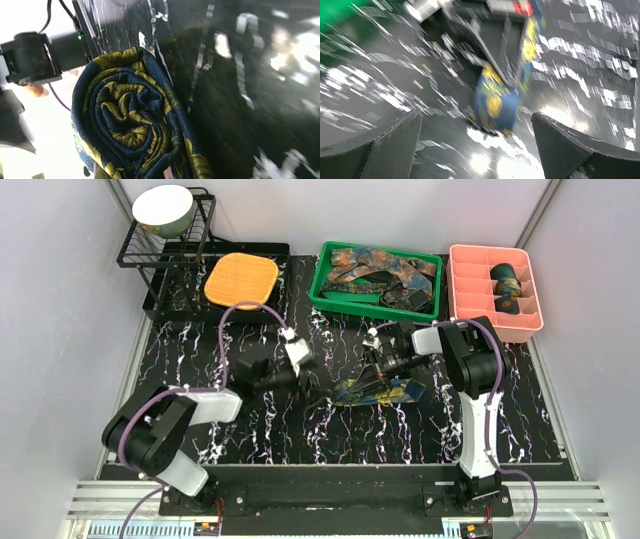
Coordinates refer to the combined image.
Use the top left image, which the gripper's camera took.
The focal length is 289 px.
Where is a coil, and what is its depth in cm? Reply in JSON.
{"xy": [128, 126], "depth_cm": 13.1}
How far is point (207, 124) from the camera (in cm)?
10.6
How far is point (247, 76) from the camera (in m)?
0.069
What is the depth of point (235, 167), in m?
0.094
